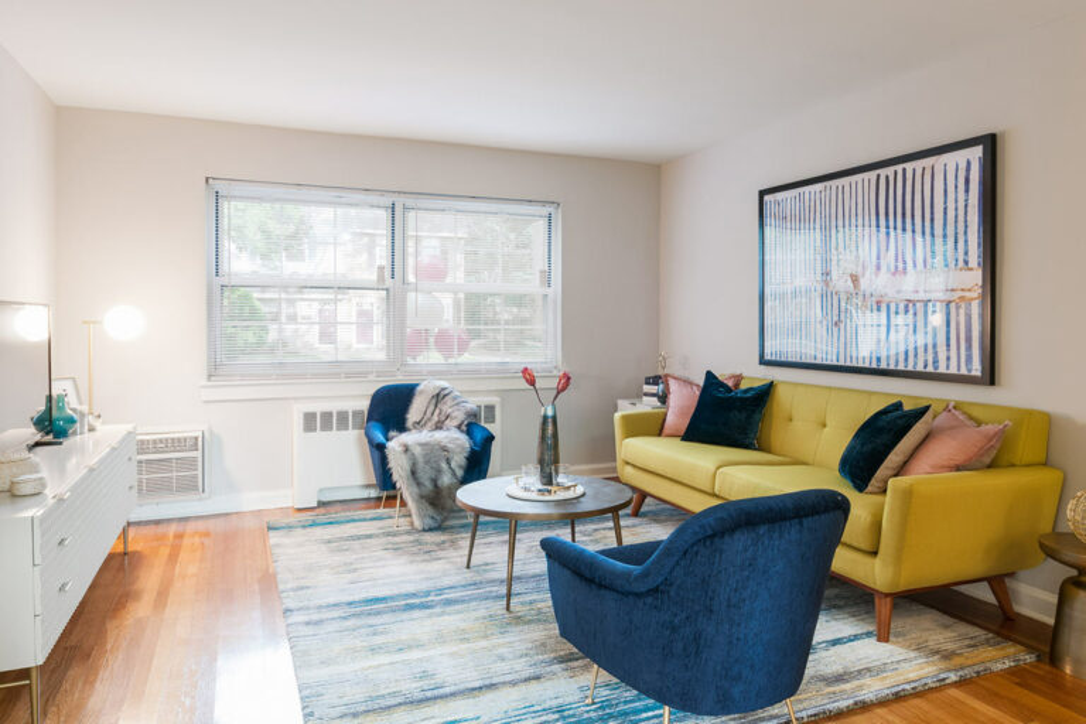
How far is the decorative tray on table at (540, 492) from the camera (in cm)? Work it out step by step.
Edge pixels: (505, 493), (585, 492)
Physical size ≈ 36.5 cm
Size in the image = √((585 - 505)² + (493 - 492)²) = 80 px
Focal length ≈ 720 px
Depth = focal length × physical size / size in the image = 720 × 36.5 / 80 = 328.5 cm
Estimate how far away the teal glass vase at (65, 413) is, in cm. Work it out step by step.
Edge pixels: (62, 393), (61, 440)
Physical size ≈ 21.9 cm
Size in the image = √((62 - 61)² + (440 - 393)²) = 47 px
Depth = focal length × physical size / size in the image = 720 × 21.9 / 47 = 335.5 cm
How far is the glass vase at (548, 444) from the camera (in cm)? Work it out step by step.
Edge pixels: (548, 403), (548, 485)
Physical size ≈ 38.8 cm
Size in the image = 485 - 403 = 82 px
Depth = focal length × physical size / size in the image = 720 × 38.8 / 82 = 340.7 cm
